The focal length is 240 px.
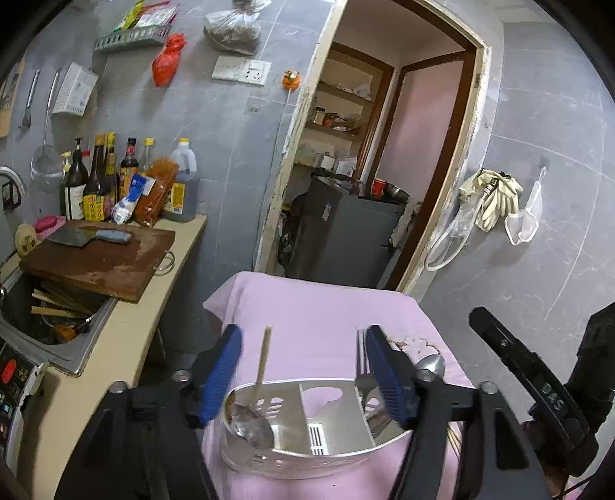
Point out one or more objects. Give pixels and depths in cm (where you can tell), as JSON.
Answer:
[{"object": "metal spoon", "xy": [252, 423]}, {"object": "doorway", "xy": [365, 173], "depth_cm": 192.0}, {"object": "cutting board", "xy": [96, 262]}, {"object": "fork", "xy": [360, 354]}, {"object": "white divided utensil holder", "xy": [334, 442], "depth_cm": 22.0}, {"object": "wooden chopstick", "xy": [264, 358]}]

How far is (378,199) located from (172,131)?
3.604ft

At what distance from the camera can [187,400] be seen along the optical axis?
0.067 m

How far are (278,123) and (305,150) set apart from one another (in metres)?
1.368

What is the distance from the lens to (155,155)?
1.947ft

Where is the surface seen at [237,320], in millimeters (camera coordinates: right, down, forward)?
(-116, 92, 400)

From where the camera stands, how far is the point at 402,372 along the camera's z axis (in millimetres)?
80

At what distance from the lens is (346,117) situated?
5.854 ft

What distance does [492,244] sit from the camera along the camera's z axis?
747 millimetres

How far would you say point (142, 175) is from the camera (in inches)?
21.90

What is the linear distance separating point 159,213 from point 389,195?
1.255m

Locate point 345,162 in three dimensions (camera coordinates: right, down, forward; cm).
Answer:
(35.9, -91.5, 187.7)

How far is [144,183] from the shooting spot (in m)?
0.538

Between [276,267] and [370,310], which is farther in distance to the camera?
[276,267]

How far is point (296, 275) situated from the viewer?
5.627 ft

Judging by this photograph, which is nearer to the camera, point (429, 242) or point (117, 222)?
point (117, 222)

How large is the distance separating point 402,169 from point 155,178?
151.1cm

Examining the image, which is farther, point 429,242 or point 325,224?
point 325,224
